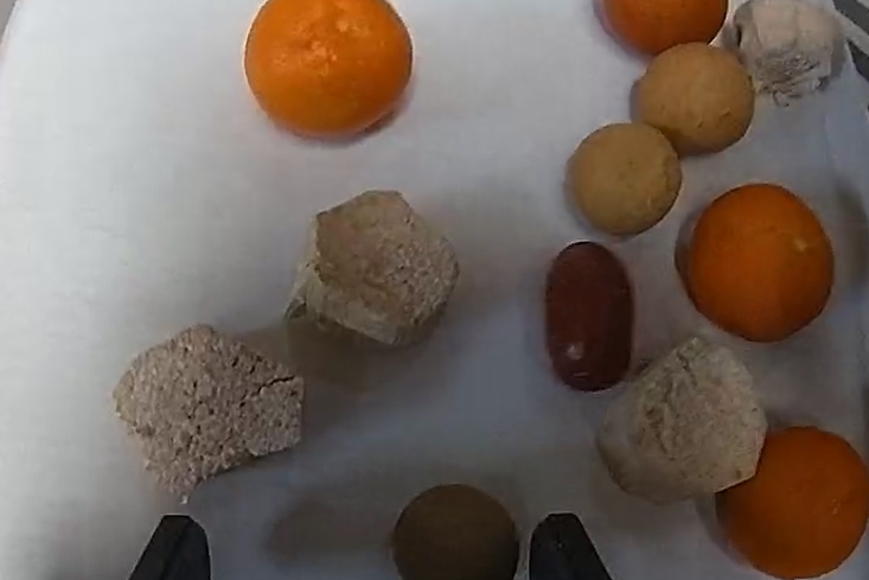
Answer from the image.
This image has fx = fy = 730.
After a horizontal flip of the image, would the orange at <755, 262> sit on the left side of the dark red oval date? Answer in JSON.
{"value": "yes"}

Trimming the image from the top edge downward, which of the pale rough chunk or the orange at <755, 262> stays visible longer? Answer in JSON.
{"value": "the pale rough chunk"}

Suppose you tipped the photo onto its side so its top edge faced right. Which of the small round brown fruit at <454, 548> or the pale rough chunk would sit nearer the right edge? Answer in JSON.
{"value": "the pale rough chunk"}

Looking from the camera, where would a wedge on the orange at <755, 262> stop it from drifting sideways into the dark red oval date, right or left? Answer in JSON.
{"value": "left"}

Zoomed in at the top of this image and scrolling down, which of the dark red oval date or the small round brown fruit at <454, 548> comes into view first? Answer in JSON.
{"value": "the dark red oval date"}

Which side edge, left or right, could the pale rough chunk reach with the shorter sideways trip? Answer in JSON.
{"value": "right"}

